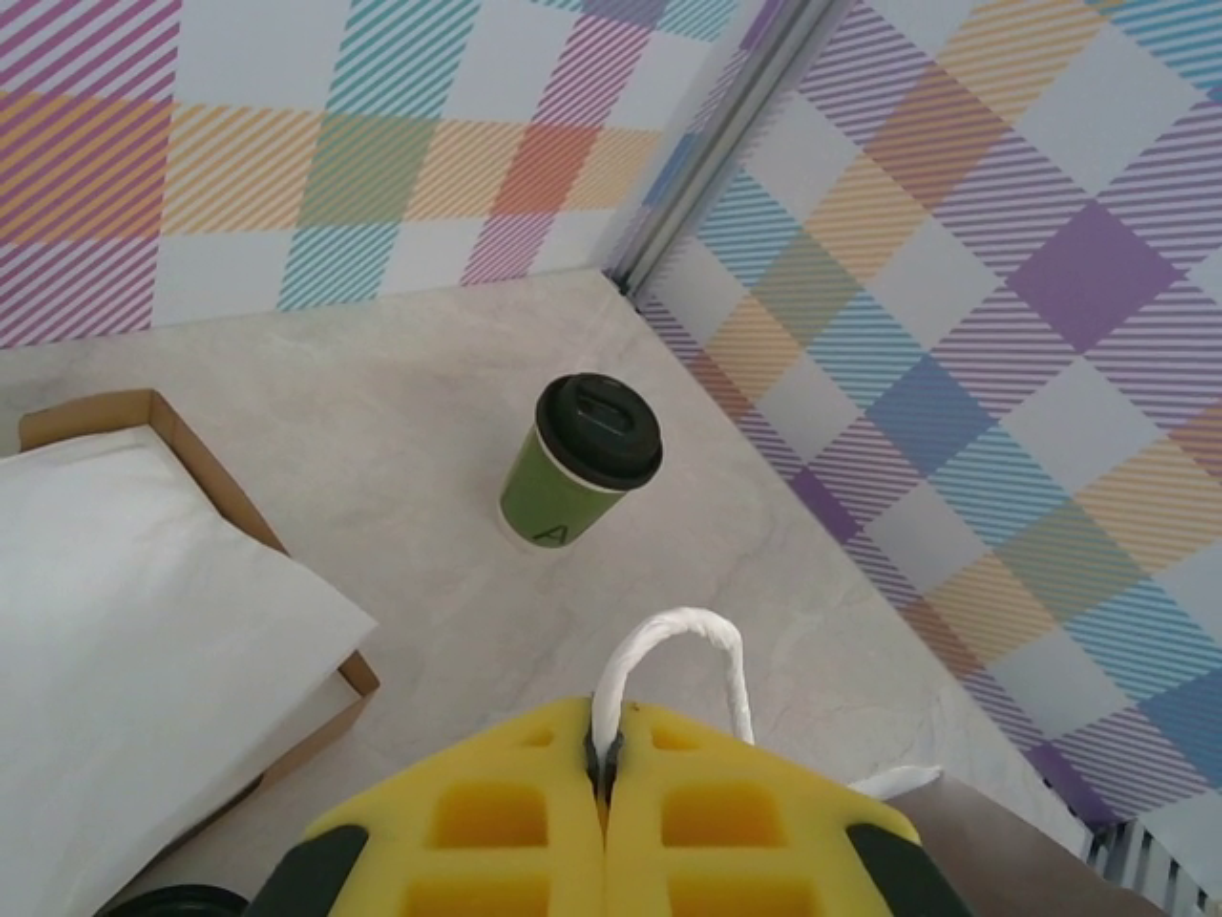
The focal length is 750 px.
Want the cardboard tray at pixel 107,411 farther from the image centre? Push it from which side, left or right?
right
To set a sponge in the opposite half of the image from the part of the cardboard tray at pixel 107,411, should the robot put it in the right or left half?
right
